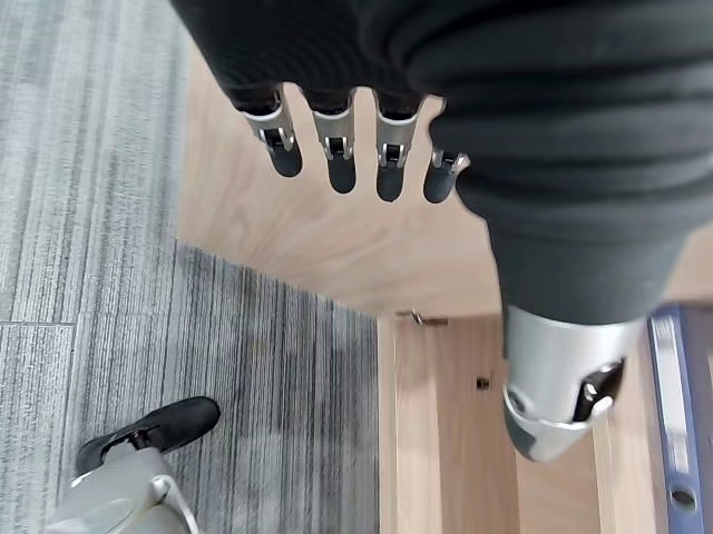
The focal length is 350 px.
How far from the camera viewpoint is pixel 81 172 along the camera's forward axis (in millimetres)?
535

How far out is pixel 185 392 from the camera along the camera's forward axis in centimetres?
56.0

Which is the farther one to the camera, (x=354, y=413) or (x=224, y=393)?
(x=354, y=413)

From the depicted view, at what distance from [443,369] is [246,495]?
437 millimetres

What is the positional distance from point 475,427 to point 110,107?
3.002ft

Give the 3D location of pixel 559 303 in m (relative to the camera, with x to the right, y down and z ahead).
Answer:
(0.040, 0.003, 0.072)

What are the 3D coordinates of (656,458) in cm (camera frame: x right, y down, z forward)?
(35.3, 20.8, 42.1)

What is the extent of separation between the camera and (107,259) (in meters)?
0.534

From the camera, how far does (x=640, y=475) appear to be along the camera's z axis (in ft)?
1.293

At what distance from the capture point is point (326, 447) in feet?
2.190

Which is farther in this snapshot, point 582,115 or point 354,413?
point 354,413

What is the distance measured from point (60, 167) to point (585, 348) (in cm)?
70.4

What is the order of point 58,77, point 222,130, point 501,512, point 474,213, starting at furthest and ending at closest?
point 501,512 → point 58,77 → point 222,130 → point 474,213

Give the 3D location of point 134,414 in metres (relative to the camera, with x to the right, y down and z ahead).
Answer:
(-0.346, 0.191, 0.523)

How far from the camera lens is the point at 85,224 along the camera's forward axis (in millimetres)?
528

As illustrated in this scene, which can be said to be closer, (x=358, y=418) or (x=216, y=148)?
(x=216, y=148)

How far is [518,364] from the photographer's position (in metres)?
0.086

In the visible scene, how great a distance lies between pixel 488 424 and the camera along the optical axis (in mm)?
790

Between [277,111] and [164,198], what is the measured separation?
21.97 inches

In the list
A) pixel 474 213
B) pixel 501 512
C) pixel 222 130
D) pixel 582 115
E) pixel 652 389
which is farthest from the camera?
pixel 501 512

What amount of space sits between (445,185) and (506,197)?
9.1cm

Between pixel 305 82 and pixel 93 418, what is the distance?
0.607 metres

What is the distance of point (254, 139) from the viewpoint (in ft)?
0.874
